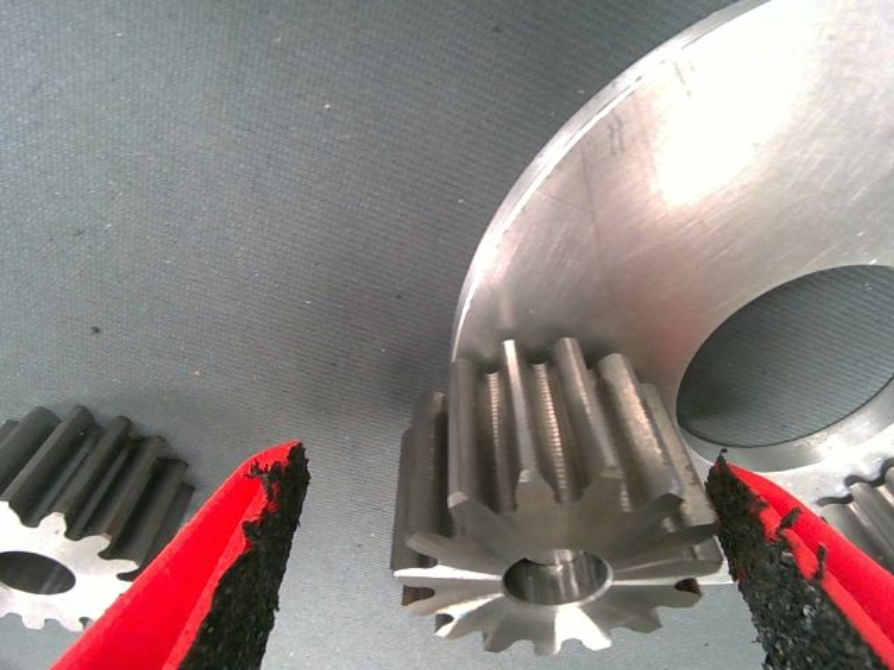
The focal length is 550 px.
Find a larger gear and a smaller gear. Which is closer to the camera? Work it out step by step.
Larger gear: at (553, 519), depth ≈ 7.3 cm
Smaller gear: at (94, 501), depth ≈ 10.7 cm
Comparison: 7.3 < 10.7
Closer to the camera: larger gear
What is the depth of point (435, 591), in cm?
8.2
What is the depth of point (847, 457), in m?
0.121
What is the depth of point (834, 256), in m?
0.091
